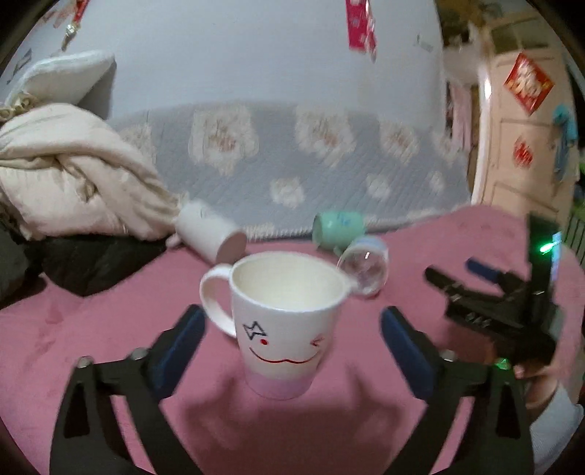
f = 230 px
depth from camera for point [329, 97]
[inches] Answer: 24.8 inches
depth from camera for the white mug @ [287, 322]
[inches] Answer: 4.5 inches
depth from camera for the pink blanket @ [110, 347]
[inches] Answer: 6.3 inches
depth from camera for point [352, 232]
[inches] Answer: 16.9 inches
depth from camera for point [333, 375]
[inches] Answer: 7.3 inches
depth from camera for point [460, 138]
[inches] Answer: 84.8 inches
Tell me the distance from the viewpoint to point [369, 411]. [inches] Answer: 5.8 inches
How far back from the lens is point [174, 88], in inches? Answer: 19.6 inches
